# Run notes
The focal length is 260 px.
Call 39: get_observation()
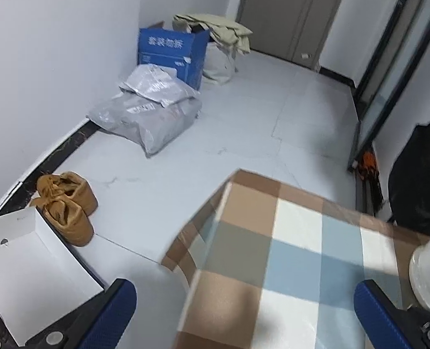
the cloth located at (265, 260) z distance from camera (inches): 9.6
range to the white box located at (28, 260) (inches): 21.4
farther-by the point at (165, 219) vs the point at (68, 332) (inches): 27.0
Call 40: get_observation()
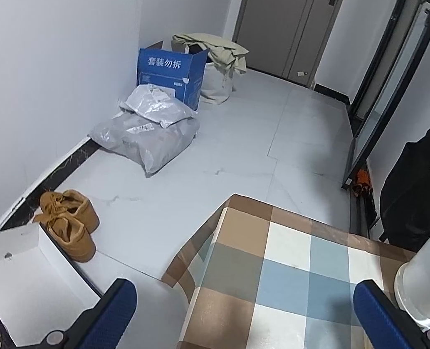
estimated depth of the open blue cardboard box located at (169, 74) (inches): 43.9
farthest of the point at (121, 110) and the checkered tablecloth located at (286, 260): point at (121, 110)
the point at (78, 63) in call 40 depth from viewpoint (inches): 29.8
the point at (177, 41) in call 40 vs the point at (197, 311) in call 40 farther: point at (177, 41) in call 40
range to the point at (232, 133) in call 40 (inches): 51.1
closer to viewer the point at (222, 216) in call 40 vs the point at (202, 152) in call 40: point at (222, 216) in call 40
